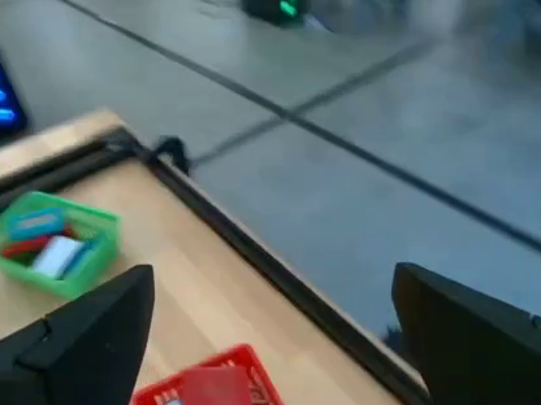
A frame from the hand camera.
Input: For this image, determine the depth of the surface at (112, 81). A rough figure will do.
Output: 281 cm
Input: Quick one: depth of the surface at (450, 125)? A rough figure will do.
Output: 229 cm
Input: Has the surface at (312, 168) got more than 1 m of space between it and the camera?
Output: Yes
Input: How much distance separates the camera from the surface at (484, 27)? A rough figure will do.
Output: 323 cm
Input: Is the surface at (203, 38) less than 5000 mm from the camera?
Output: Yes
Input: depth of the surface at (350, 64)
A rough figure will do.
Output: 288 cm
